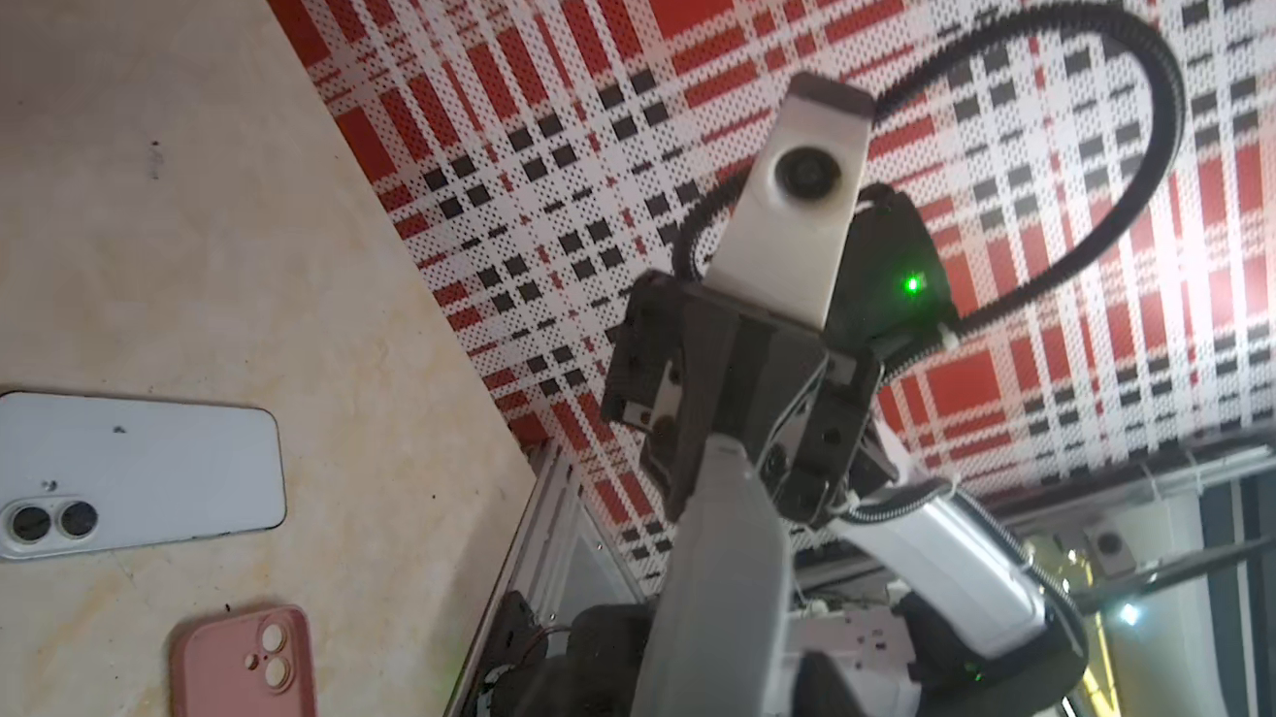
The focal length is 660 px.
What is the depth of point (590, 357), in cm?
75.0
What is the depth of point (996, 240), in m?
0.672
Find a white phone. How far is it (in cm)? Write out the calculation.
Pixel: (102, 472)
Edges: (132, 399), (132, 545)
Apparent span = 545 - 399 = 146 px
Physical span ≈ 6.9 cm
Distance = focal length · physical span / apparent span = 660 · 6.9 / 146 = 31.2 cm
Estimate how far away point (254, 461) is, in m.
0.397
